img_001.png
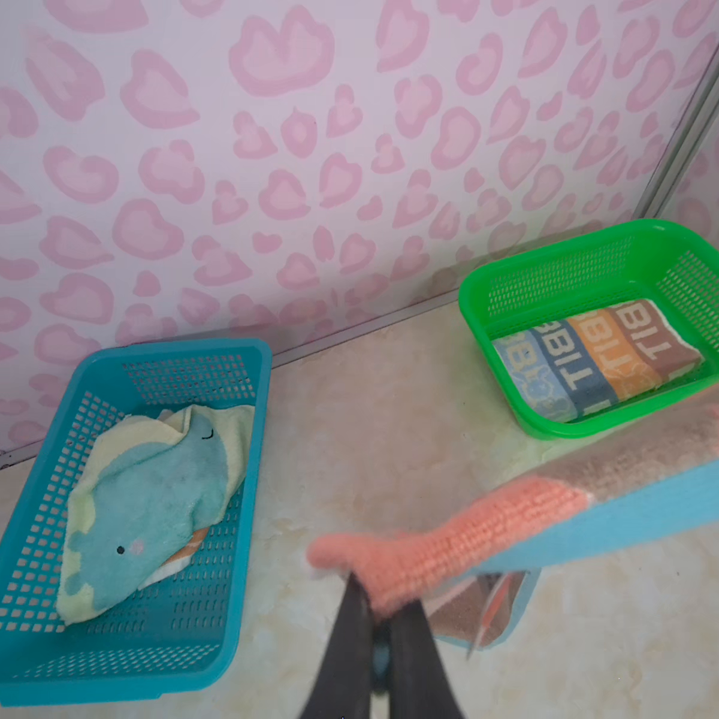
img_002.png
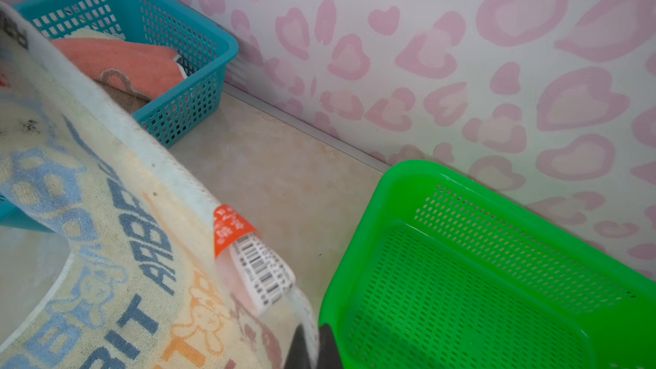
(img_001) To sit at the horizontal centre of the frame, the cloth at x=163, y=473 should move right.
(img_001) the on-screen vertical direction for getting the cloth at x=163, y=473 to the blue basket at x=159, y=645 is down
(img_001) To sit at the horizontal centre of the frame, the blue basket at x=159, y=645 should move right.
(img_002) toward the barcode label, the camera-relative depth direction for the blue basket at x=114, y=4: closer
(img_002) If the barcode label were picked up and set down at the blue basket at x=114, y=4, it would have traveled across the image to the left.
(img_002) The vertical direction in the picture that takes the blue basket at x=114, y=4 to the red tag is down.
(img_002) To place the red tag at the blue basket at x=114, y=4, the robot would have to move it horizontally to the left in the image.
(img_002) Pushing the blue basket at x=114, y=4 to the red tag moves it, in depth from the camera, closer
